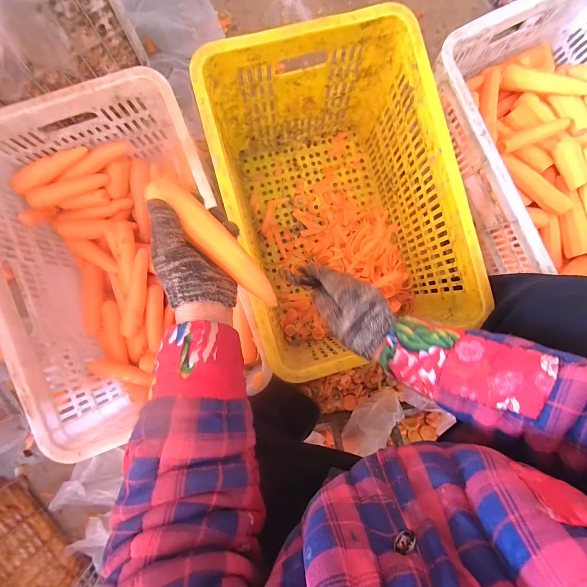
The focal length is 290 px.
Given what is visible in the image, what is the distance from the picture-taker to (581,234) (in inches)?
22.08

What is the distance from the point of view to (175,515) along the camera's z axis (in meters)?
0.21

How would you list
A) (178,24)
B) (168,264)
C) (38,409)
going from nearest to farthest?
(168,264) < (38,409) < (178,24)

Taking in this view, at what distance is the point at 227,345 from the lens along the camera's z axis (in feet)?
0.92

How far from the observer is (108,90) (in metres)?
0.48

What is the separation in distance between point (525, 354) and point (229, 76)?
58.9 cm

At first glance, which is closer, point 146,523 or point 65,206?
point 146,523

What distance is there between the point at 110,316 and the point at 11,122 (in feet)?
1.16

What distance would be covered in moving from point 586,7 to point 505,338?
28.05 inches

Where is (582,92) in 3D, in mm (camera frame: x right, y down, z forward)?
(539, -372, 529)

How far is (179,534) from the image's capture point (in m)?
0.20

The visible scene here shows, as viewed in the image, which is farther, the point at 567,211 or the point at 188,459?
the point at 567,211

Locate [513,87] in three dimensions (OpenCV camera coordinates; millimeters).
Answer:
(457, -424, 594)

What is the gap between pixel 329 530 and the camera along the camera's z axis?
0.18m

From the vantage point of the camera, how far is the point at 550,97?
567 millimetres

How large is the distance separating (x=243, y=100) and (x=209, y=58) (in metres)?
0.10

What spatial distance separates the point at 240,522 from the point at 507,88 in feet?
2.84

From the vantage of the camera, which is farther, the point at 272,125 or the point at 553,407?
the point at 272,125

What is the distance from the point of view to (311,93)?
58.5cm

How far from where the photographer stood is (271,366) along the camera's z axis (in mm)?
429

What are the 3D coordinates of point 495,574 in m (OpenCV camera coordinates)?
(0.110, 0.153, 0.147)

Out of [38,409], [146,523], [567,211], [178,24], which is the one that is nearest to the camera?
[146,523]

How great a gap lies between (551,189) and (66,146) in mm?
914
